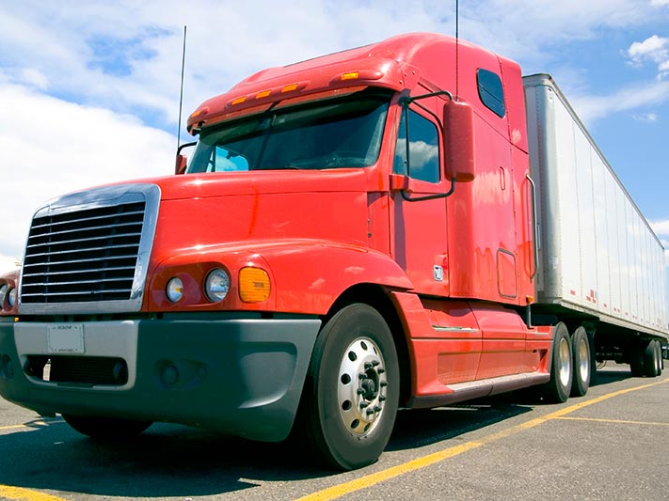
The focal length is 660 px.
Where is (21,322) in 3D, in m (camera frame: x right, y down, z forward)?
(-1.98, 0.46, 4.18)

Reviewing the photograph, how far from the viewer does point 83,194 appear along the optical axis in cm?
418

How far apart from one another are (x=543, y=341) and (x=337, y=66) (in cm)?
442

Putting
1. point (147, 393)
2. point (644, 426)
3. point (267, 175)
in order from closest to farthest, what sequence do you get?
point (147, 393), point (267, 175), point (644, 426)

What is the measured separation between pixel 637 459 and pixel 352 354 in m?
2.26

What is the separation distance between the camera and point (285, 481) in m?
3.80

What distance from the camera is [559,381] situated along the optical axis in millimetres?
8486

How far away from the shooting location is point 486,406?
8.26m

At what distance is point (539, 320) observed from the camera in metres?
8.54

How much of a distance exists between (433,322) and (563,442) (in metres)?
1.46

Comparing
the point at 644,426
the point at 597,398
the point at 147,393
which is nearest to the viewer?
the point at 147,393

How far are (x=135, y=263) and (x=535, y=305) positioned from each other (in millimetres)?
5999

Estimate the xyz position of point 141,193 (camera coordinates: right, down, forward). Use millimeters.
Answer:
(-1131, -337, 3887)

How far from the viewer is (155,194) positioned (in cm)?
385

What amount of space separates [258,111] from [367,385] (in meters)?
2.43

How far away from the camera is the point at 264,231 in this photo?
4.08 m

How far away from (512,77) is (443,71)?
6.50ft

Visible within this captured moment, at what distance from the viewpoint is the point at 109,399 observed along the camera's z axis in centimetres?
369

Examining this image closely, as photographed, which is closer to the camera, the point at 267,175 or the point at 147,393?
the point at 147,393

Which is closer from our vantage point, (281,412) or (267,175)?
(281,412)

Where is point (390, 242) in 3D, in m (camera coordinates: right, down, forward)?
(0.40, -0.05, 4.80)

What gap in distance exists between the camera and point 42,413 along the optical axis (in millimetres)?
4291

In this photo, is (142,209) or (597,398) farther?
(597,398)
